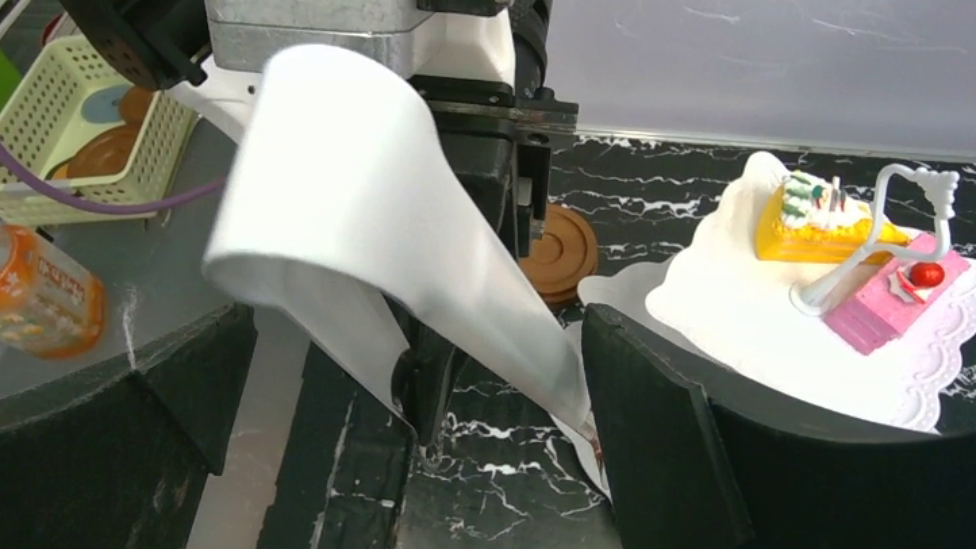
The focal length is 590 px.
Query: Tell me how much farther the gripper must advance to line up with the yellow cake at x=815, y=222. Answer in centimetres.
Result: 13.3 centimeters
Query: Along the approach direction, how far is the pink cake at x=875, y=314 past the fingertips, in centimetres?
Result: 7.9 centimeters
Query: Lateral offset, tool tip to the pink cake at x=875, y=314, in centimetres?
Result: right by 23.1 centimeters
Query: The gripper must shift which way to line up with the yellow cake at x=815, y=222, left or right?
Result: right
